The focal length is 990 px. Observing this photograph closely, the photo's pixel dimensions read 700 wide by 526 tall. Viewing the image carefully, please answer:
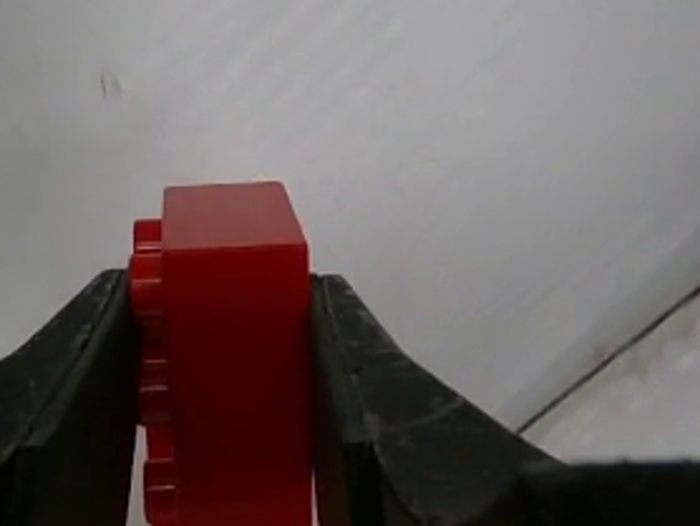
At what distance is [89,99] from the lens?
0.194 metres

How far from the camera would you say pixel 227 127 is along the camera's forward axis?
0.200 metres

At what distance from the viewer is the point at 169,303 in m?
0.127

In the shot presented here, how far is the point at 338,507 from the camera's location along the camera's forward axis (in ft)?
0.301

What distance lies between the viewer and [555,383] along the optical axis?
0.741 ft

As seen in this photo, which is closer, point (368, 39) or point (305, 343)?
point (305, 343)

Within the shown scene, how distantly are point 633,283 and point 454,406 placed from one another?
0.139 meters

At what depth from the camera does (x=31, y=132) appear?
194 millimetres

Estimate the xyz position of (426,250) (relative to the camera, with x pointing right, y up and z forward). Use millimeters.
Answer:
(16, 3, 213)

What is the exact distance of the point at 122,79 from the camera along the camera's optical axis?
19.4 centimetres

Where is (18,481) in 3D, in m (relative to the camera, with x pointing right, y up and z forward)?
(-0.026, -0.017, 0.076)

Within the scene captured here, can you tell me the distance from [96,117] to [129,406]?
0.276 feet

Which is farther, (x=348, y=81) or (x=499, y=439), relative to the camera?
(x=348, y=81)

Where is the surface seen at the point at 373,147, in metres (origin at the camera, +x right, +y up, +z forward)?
(0.005, 0.024, 0.206)

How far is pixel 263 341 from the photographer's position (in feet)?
0.430

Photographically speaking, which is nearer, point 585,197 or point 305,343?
point 305,343

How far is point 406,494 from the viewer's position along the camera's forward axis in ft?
0.226

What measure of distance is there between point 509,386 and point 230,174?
7.8 centimetres

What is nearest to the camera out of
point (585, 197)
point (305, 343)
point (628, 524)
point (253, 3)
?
point (628, 524)

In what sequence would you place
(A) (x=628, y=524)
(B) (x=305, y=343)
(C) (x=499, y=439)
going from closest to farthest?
(A) (x=628, y=524), (C) (x=499, y=439), (B) (x=305, y=343)

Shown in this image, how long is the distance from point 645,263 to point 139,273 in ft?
0.425

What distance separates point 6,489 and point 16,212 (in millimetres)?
134
